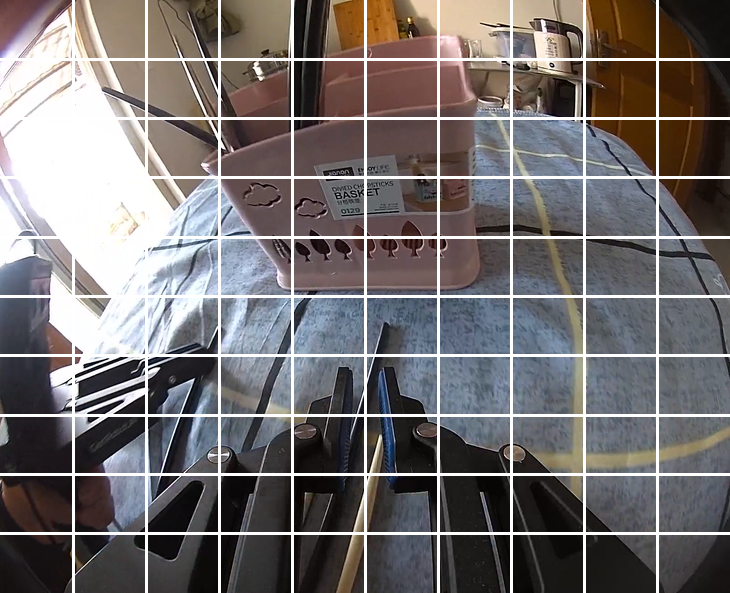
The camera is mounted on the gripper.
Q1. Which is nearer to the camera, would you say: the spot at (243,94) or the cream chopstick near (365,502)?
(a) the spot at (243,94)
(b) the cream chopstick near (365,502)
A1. b

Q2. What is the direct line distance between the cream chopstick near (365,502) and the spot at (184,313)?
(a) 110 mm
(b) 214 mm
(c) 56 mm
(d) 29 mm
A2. b

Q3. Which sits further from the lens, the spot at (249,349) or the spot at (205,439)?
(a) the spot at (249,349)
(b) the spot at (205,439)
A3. a

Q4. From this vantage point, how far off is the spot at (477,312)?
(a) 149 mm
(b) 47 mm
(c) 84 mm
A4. a

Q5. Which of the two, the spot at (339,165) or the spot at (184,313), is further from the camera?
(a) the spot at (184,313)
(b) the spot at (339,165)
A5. a

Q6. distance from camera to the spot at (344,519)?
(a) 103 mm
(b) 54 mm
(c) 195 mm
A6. a

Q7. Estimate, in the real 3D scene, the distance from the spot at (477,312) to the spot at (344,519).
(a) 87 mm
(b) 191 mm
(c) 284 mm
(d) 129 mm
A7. d

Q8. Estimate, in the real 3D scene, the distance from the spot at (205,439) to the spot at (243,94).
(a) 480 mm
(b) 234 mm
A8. b

